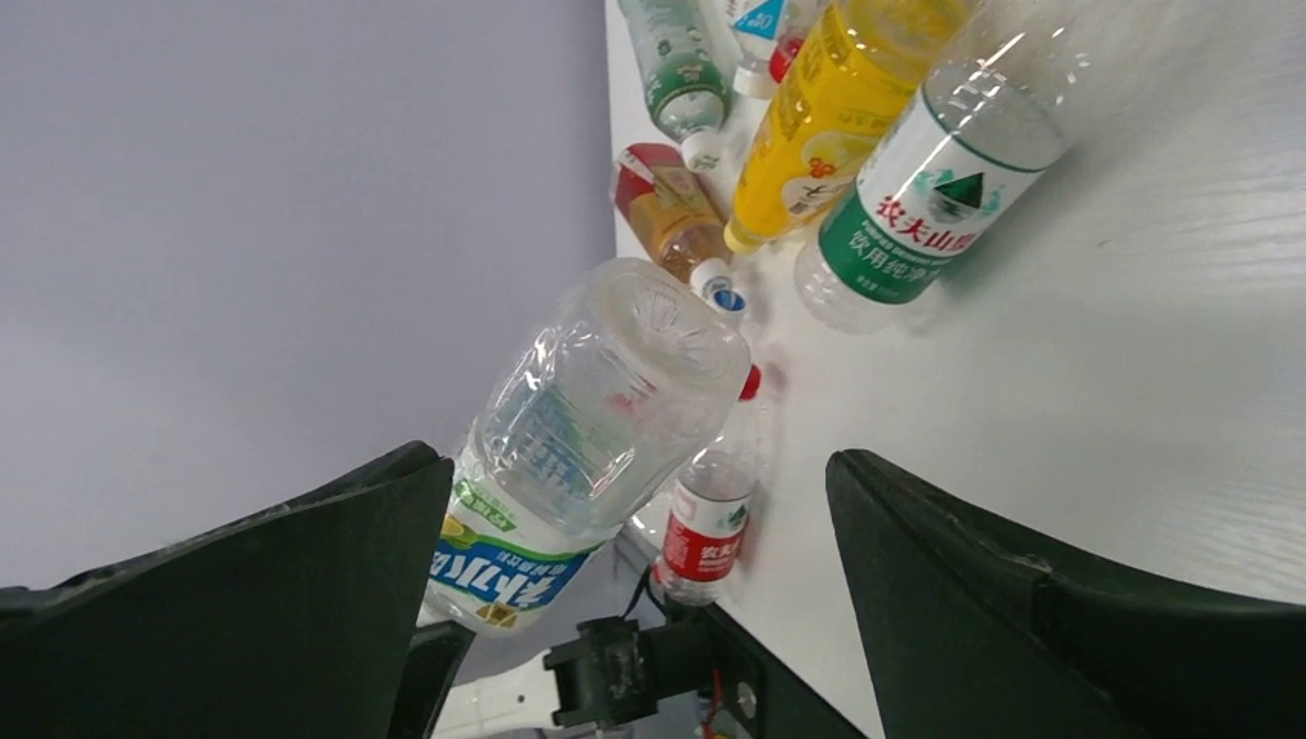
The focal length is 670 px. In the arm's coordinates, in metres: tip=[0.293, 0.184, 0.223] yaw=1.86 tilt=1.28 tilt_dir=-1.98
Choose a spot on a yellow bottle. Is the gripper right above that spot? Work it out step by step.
Yellow bottle: pixel (877, 39)
Where the gripper would land: (1227, 375)
Error right in the image ≈ -0.120 m
Error up in the image ≈ 0.129 m
Image right, in the arm's axes = (cos(yaw), sin(yaw)) = (cos(1.86), sin(1.86)) = (-0.285, 0.958)
Image up, in the arm's axes = (-sin(yaw), cos(yaw)) = (-0.958, -0.285)
Move = error right * image right + error up * image up = -0.120 * (-0.285, 0.958) + 0.129 * (-0.958, -0.285) = (-0.089, -0.152) m
New position = tip + move = (0.293, 0.184) + (-0.089, -0.152) = (0.204, 0.032) m
Length of the move = sqrt((-0.089)^2 + (-0.152)^2) = 0.176 m
Lined up (within 0.02 m)? 0.176 >= 0.02, so no
